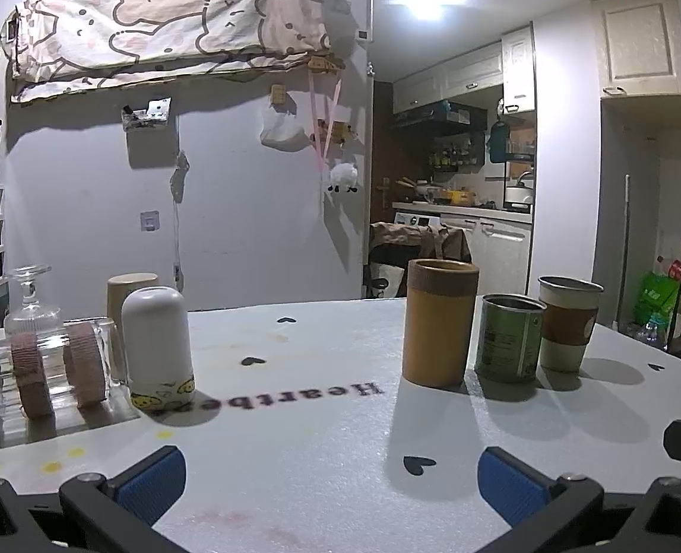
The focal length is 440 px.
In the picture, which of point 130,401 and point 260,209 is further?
point 260,209

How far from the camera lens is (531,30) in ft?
6.285

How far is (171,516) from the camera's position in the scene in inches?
8.79

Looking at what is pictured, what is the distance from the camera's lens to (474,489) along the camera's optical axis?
0.262 m

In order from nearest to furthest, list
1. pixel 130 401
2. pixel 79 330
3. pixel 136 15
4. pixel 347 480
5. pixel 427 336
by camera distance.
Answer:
1. pixel 347 480
2. pixel 79 330
3. pixel 130 401
4. pixel 427 336
5. pixel 136 15

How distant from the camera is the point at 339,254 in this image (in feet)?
4.627

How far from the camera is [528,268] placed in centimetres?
214.2

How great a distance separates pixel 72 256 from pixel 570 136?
2044 millimetres

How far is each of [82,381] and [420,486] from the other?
29.0 cm

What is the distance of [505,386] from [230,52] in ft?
3.820

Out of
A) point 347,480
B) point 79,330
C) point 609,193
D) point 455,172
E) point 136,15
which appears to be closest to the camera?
point 347,480

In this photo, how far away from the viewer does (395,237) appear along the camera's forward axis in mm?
1529

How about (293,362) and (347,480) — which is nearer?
(347,480)

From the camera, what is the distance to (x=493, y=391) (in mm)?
421

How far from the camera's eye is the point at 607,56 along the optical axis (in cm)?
148.3

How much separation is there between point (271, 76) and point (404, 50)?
6.115ft

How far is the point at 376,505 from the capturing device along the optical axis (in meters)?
0.247

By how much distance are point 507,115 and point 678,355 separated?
1591 millimetres

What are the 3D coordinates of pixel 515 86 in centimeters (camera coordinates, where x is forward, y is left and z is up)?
(213.1, -93.8, 106.5)

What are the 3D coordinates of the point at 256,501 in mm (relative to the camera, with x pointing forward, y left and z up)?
(246, 52, -138)

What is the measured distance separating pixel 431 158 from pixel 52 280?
3.274 meters

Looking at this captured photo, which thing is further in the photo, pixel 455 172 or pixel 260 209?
pixel 455 172

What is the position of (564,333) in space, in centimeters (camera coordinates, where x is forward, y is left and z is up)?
(46.2, -25.9, -5.8)
